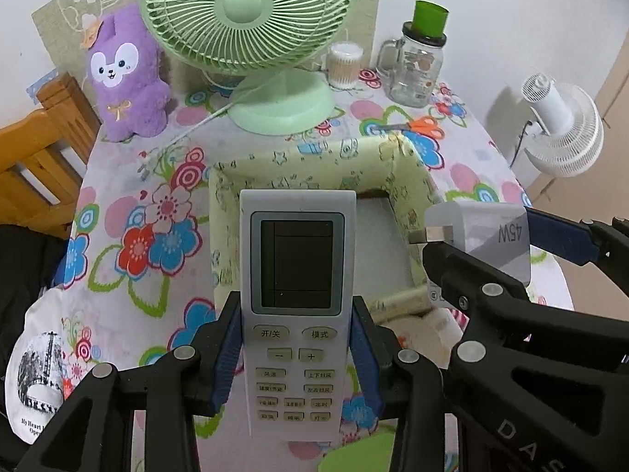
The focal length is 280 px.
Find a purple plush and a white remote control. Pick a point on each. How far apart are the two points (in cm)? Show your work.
Purple plush: pixel (123, 54), depth: about 30.3 cm
White remote control: pixel (297, 236), depth: about 10.4 cm
Difference across the image: about 36.1 cm
Depth difference = 30.3 - 10.4 = 19.9 cm
Straight-line distance = sqrt(difference across the image^2 + depth difference^2) = sqrt(36.1^2 + 19.9^2) = 41.2 cm
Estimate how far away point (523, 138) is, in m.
0.538
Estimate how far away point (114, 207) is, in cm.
34.9
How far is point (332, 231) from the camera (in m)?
0.103
